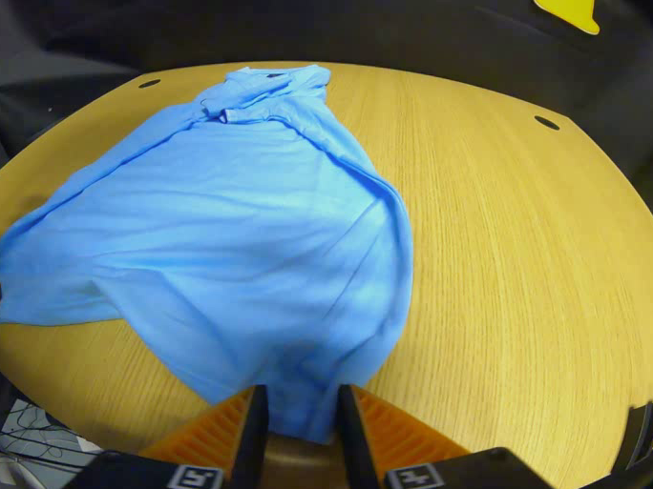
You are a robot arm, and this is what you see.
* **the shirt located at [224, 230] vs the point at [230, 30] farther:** the point at [230, 30]
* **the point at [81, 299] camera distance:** 6 inches
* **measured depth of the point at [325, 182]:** 9 inches
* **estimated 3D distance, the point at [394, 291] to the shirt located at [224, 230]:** 5 inches
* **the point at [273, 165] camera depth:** 10 inches
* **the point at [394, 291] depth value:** 7 inches
